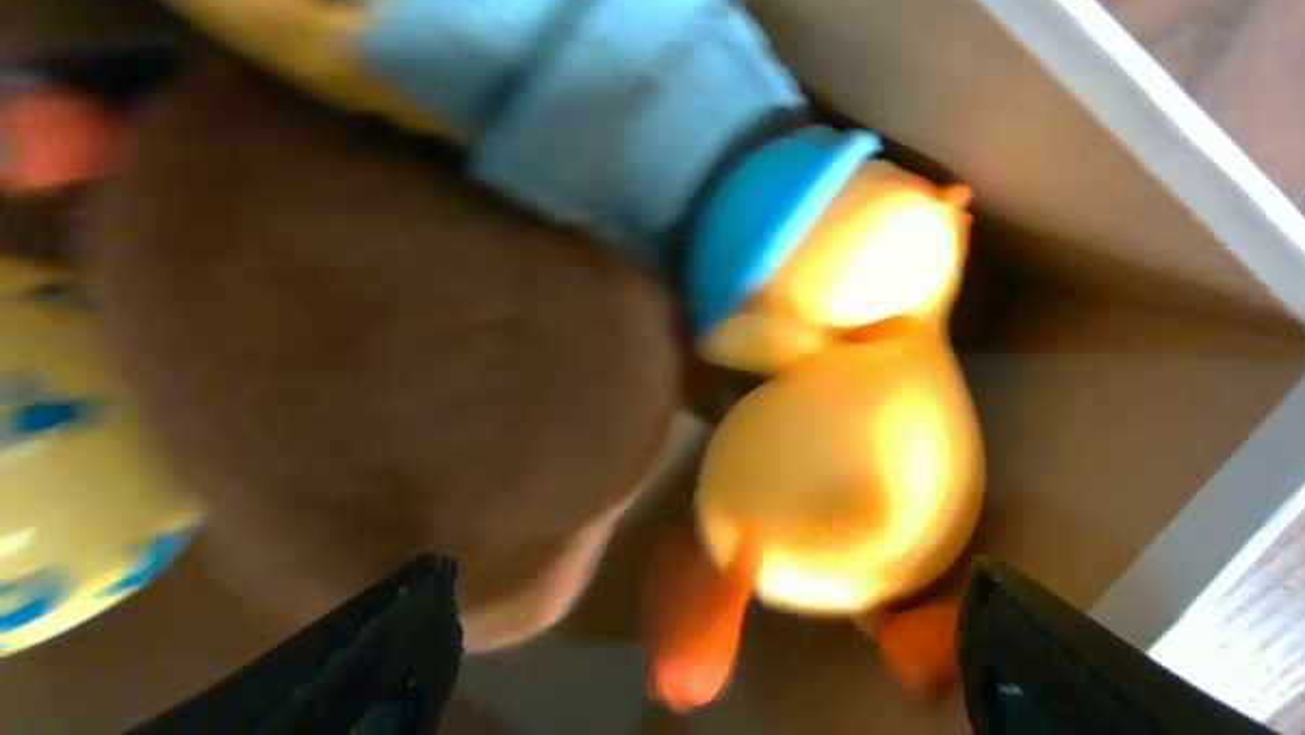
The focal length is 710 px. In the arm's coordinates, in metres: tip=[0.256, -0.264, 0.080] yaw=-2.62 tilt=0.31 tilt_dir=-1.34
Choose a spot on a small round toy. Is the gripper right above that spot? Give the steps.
Small round toy: pixel (98, 517)
Where the gripper would land: (676, 490)
Gap right in the image ≈ -0.090 m
Gap up in the image ≈ 0.004 m
Image right, in the arm's axes = (cos(yaw), sin(yaw)) = (cos(-2.62), sin(-2.62)) = (-0.867, -0.498)
Image up, in the arm's axes = (-sin(yaw), cos(yaw)) = (0.498, -0.867)
Move = gap right · image right + gap up · image up = -0.090 · (-0.867, -0.498) + 0.004 · (0.498, -0.867) = (0.080, 0.041) m
Goal = tip + move = (0.256, -0.264) + (0.080, 0.041) = (0.336, -0.223) m
Length of the move = √(0.080² + 0.041²) = 0.090 m
Lined up (within 0.02 m)? 0.090 ≥ 0.02, so no
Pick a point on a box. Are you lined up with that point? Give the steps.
Box: pixel (1173, 321)
Where the gripper would land: (676, 490)
Gap right in the image ≈ 0.085 m
Gap up in the image ≈ 0.034 m
Image right, in the arm's axes = (cos(yaw), sin(yaw)) = (cos(-2.62), sin(-2.62)) = (-0.867, -0.498)
Image up, in the arm's axes = (-sin(yaw), cos(yaw)) = (0.498, -0.867)
Move = gap right · image right + gap up · image up = 0.085 · (-0.867, -0.498) + 0.034 · (0.498, -0.867) = (-0.057, -0.072) m
Goal = tip + move = (0.256, -0.264) + (-0.057, -0.072) = (0.199, -0.336) m
Length of the move = √((-0.057)² + (-0.072)²) = 0.092 m
Lined up (within 0.02 m)? 0.092 ≥ 0.02, so no
